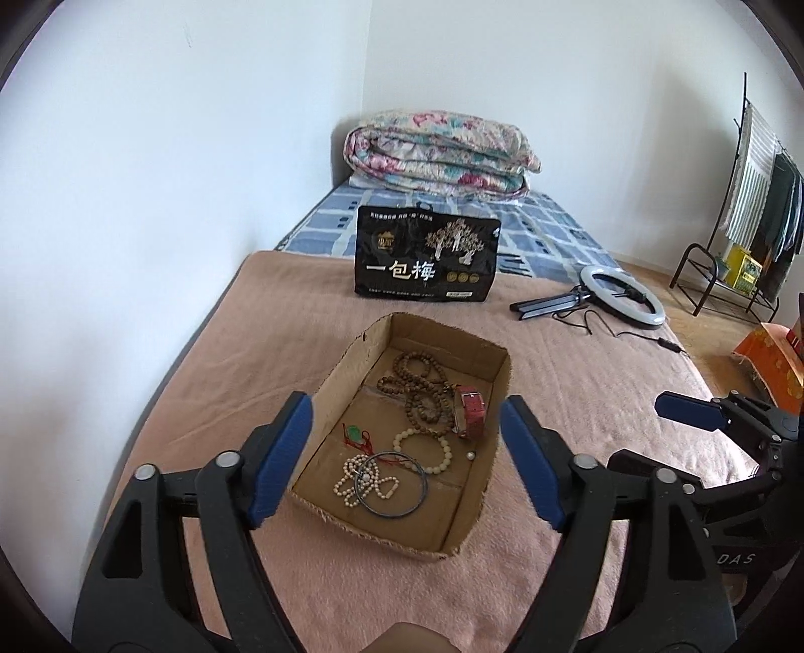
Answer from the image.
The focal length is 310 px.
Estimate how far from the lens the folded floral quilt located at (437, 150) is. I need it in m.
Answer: 1.009 m
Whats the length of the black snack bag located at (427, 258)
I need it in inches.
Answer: 9.2 in
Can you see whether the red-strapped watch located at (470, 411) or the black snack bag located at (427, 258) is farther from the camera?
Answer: the black snack bag
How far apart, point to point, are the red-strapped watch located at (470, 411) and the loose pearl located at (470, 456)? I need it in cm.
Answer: 5.8 cm
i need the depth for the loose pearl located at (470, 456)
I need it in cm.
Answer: 30.3 cm
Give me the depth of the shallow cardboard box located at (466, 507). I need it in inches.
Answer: 9.3 in
